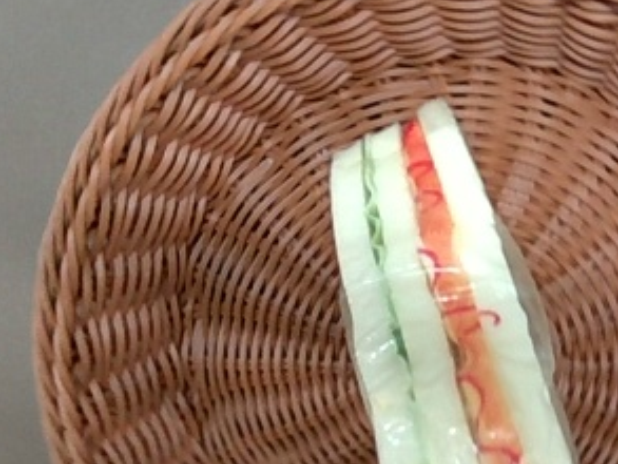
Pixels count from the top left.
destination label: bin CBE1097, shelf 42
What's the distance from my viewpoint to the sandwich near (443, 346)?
around 0.223 meters
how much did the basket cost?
i can't tell its price from the photo.
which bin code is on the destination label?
the bin code is CBE1097.
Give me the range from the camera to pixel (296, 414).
around 0.320 meters
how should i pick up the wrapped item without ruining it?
gently, without squeezing it
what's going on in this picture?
a wrapped sandwich with green and orange-red fillings is lying in a round brown woven basket.
